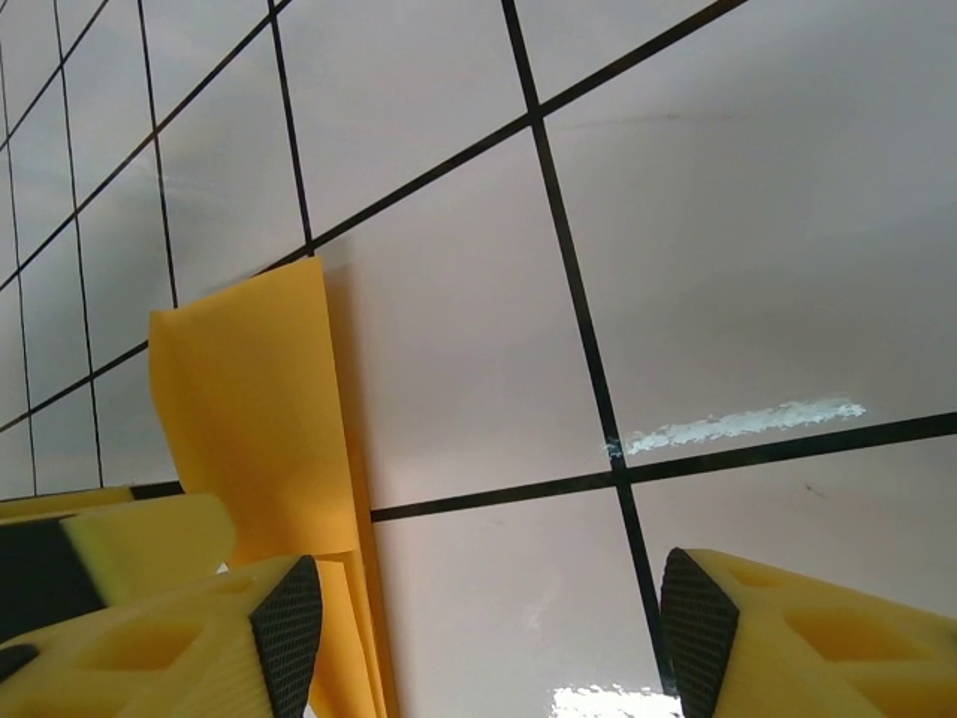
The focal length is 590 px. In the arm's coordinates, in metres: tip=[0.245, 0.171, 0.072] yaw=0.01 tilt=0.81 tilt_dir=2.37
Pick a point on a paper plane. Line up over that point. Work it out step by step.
Paper plane: at (254, 397)
Where the gripper would land: (645, 518)
Error right in the picture ≈ -0.138 m
Error up in the picture ≈ 0.033 m
Picture right, in the arm's axes = (cos(yaw), sin(yaw)) = (cos(0.01), sin(0.01)) = (1.000, 0.010)
Picture up, in the arm's axes = (-sin(yaw), cos(yaw)) = (-0.010, 1.000)
Move = error right × picture right + error up × picture up = -0.138 × (1.000, 0.010) + 0.033 × (-0.010, 1.000) = (-0.138, 0.032) m
Goal = tip + move = (0.245, 0.171) + (-0.138, 0.032) = (0.107, 0.203) m
Length of the move = √((-0.138)² + 0.032²) = 0.142 m
Lined up to begin with (within 0.02 m)? 0.142 ≥ 0.02, so no
